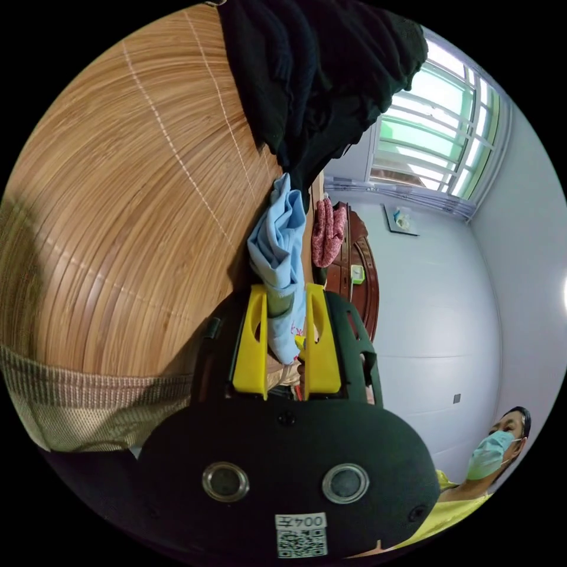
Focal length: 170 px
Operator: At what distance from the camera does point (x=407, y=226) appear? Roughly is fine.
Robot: ~222 centimeters
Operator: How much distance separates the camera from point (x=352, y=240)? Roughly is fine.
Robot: ~215 centimeters
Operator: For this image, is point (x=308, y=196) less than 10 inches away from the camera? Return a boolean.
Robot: false
